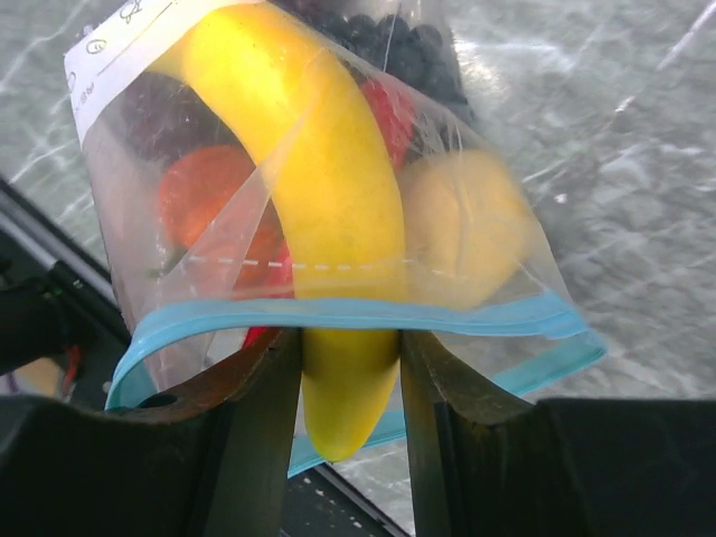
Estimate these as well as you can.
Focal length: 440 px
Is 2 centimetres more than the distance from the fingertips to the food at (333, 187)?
no
